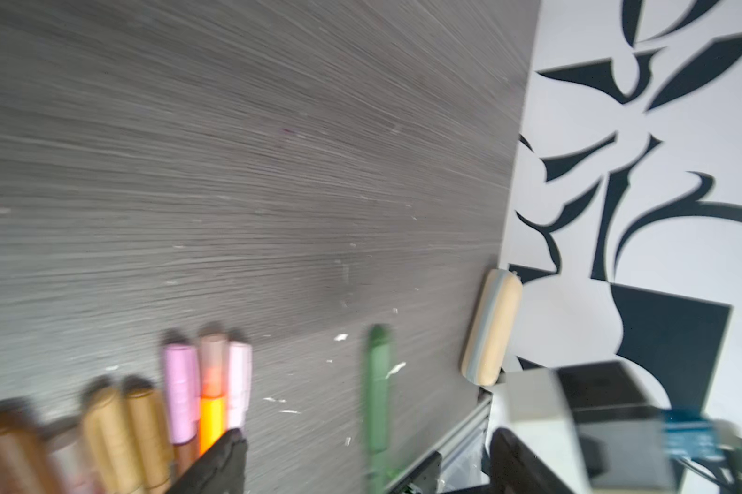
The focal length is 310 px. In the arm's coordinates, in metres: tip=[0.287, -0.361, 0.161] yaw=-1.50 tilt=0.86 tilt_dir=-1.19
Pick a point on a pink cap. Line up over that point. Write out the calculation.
Pink cap: at (181, 360)
Where the gripper would land: (178, 318)
Offset right in the picture ≈ -0.005 m
Offset up in the picture ≈ -0.022 m
Picture right, in the arm's axes = (cos(yaw), sin(yaw)) = (cos(-1.50), sin(-1.50)) = (0.071, -0.997)
Picture up, in the arm's axes = (-sin(yaw), cos(yaw)) = (0.997, 0.071)
Move = offset right × picture right + offset up × picture up = -0.005 × (0.071, -0.997) + (-0.022) × (0.997, 0.071) = (-0.022, 0.003) m
Goal = tip + move = (0.287, -0.361) + (-0.022, 0.003) = (0.265, -0.358) m
Length of the move = √((-0.022)² + 0.003²) = 0.022 m
Lined up before moving (within 0.02 m)? 0.022 ≥ 0.02, so no
